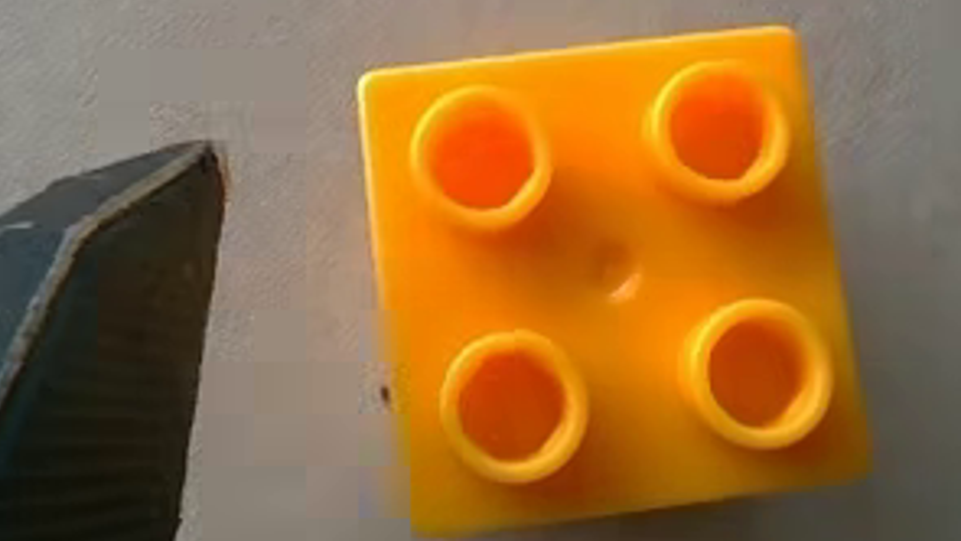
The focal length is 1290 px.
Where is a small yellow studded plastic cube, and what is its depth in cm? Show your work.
Pixel: (607, 268)
Edges: (577, 46), (637, 511)
Apparent span = √((637 − 577)² + (511 − 46)²) = 469 px
True span ≈ 3.3 cm
Distance from the camera = focal length × true span ÷ apparent span = 1290 × 3.3 ÷ 469 = 9.1 cm
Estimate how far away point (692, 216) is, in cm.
9.3
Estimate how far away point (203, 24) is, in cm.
12.7
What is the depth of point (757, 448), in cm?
8.7
